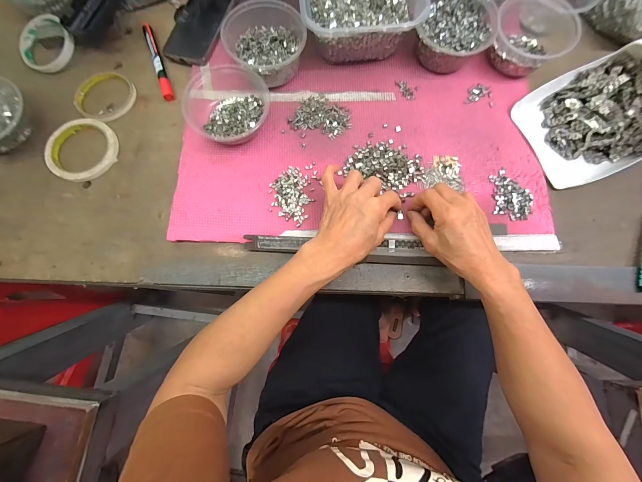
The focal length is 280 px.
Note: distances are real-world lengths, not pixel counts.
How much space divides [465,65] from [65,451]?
30.81 inches

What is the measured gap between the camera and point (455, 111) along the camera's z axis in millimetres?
420

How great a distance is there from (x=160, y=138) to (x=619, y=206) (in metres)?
0.677

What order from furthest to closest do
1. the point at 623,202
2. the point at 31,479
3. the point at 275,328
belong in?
the point at 623,202
the point at 31,479
the point at 275,328

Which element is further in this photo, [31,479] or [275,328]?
[31,479]

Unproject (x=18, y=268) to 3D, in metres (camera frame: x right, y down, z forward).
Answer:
(-0.400, 0.036, 0.368)

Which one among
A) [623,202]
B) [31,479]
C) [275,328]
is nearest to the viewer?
[275,328]

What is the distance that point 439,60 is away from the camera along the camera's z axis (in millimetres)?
407

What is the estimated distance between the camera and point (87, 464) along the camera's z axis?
0.378 metres

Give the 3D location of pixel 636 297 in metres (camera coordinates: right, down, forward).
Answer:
(0.413, 0.074, 0.363)

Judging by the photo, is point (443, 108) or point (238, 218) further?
point (443, 108)

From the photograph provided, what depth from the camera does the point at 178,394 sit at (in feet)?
0.884

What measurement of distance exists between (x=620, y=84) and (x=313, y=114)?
42.5 cm

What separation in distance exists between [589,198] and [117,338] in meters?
1.149

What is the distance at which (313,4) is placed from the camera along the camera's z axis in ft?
1.337

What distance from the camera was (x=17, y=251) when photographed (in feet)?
1.234

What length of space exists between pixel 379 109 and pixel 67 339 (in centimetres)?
84.9

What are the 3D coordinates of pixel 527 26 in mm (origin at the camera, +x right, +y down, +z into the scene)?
(344, -358, 463)

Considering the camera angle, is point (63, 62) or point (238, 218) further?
point (63, 62)

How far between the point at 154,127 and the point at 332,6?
12.39 inches

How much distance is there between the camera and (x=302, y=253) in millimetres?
310

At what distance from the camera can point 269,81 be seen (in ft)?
1.336

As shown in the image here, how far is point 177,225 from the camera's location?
37.6 cm
